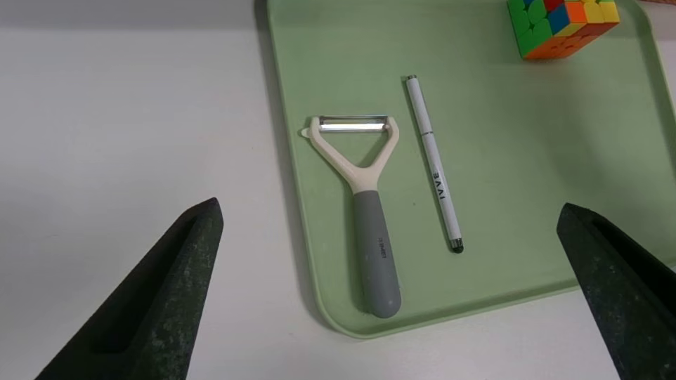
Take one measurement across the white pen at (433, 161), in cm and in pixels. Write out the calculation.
Actual span ≈ 13.8 cm
Endpoints: (411, 76), (458, 252)
Span in pixels = √((458 - 411)² + (252 - 76)²) = 182 px
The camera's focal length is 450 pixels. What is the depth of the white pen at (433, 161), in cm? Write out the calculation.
Distance = focal length · actual span / span in pixels = 450 · 13.8 / 182 = 34.1 cm
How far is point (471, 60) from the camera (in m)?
0.377
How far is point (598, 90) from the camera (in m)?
0.418
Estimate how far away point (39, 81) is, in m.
0.271
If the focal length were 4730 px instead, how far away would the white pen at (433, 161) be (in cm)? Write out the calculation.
Distance = focal length · actual span / span in pixels = 4730 · 13.8 / 182 = 358.6 cm
